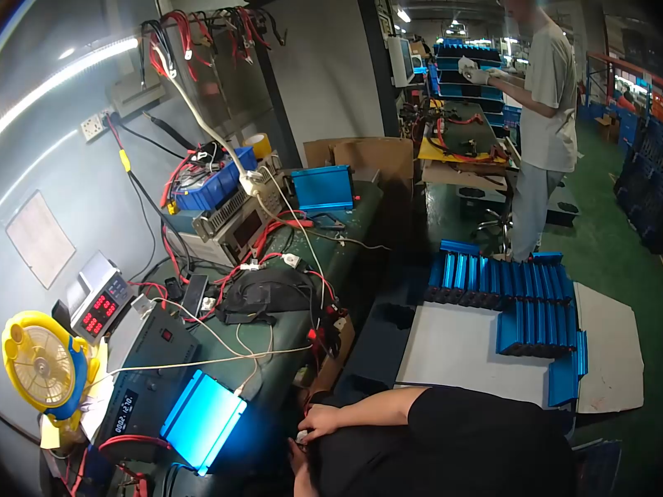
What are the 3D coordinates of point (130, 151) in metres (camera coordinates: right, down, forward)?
(-0.814, -0.393, 0.730)

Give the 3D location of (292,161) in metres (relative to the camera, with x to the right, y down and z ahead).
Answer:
(-0.275, -0.605, 1.687)

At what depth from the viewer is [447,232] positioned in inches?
68.43

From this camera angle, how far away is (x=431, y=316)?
1.180 meters

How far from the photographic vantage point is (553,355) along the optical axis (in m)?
0.788

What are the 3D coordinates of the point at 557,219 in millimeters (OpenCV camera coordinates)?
(2007, -259, 1585)

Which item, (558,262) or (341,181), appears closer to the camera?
(341,181)

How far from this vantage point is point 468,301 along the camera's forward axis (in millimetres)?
1111

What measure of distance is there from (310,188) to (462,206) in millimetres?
1451

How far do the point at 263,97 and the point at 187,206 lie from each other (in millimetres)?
1086

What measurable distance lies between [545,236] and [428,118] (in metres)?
1.296

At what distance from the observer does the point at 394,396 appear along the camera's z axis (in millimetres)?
415

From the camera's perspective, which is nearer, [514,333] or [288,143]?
[514,333]

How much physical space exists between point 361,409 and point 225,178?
755mm

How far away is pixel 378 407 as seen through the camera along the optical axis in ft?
1.406

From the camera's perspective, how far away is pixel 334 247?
2.737ft

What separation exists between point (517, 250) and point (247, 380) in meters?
1.506

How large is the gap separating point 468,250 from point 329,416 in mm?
1077

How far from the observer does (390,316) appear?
4.185 ft

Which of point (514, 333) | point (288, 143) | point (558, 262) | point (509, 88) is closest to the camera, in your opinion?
point (509, 88)

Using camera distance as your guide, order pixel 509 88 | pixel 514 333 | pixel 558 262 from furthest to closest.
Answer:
pixel 558 262
pixel 514 333
pixel 509 88

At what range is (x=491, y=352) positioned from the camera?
36.79 inches

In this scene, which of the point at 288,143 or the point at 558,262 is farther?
the point at 288,143
